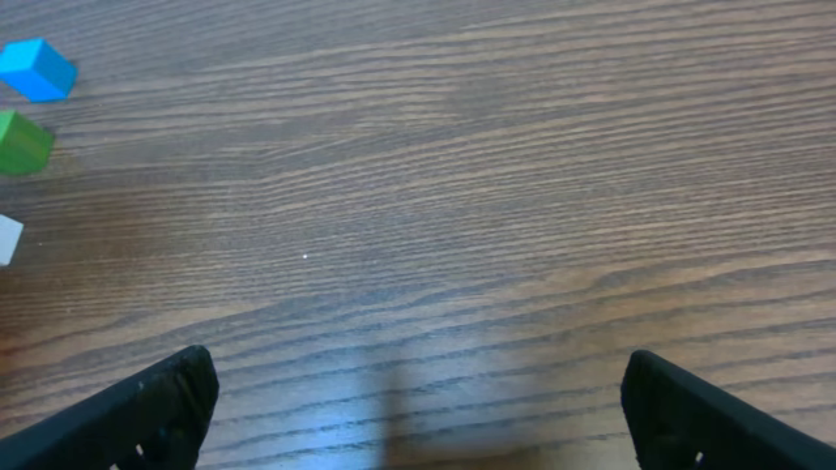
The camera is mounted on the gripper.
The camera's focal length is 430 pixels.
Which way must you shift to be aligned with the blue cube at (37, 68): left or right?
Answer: left
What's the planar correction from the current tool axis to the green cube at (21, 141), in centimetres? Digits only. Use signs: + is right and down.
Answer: [-23.6, -0.6]
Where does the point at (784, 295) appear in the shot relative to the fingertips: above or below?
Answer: above
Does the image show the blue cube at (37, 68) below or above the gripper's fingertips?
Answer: above
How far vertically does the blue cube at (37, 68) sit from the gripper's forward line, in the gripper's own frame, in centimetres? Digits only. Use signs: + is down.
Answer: -4.1
